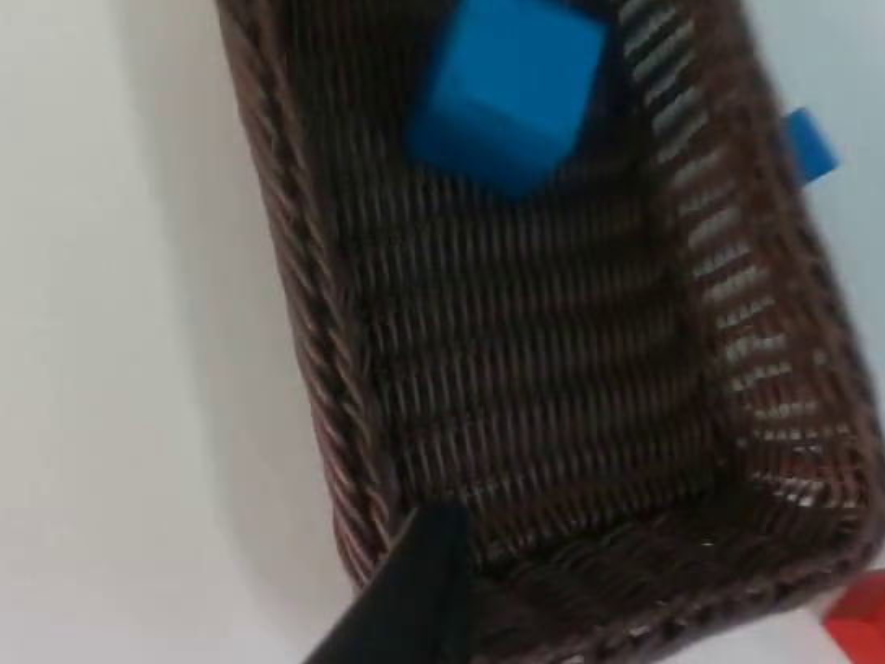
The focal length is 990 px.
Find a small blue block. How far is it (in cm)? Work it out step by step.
Position in the image: (815, 160)
Edge pixels: (792, 115), (822, 174)
Size in pixels = √((822 - 792)² + (174 - 115)²) = 66 px
Physical size ≈ 2.8 cm
Distance = focal length × physical size / size in pixels = 990 × 2.8 / 66 = 42.0 cm
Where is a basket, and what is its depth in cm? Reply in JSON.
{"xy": [610, 362], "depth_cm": 38.5}
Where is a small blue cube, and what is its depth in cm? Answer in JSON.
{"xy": [501, 106], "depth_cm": 32.5}
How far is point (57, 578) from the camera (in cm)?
31.2
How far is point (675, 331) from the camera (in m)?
0.399
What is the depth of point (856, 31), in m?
0.484
